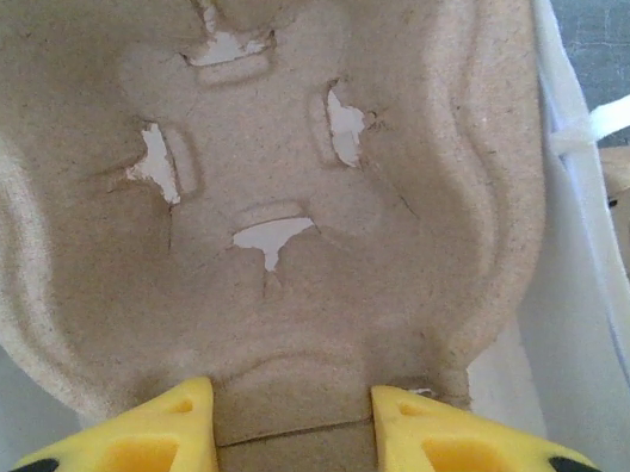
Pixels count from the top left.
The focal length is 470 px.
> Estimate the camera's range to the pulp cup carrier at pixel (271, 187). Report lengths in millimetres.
It's roughly 119 mm from the lens.
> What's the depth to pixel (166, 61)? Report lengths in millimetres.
Depth: 110 mm.
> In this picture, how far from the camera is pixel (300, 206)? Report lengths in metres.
0.120 m from the camera.
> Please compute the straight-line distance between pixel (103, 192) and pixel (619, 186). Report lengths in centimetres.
27.4 cm
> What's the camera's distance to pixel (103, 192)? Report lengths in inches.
Its depth is about 3.9 in.
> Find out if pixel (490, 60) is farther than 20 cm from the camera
Nope
